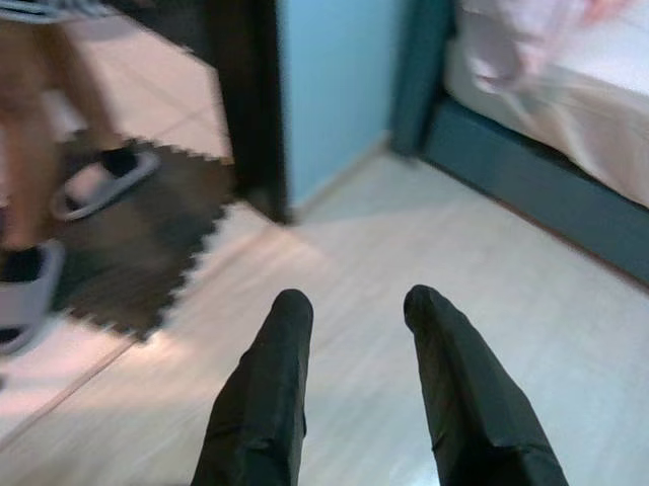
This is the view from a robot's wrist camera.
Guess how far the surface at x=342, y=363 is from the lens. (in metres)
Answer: 0.846
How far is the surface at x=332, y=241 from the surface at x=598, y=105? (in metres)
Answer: 0.630
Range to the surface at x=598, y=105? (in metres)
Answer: 0.821
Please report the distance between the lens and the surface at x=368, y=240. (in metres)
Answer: 1.034
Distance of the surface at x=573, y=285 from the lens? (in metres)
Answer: 1.005
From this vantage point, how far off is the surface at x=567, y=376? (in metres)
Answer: 0.870
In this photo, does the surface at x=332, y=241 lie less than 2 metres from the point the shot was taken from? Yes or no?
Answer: yes
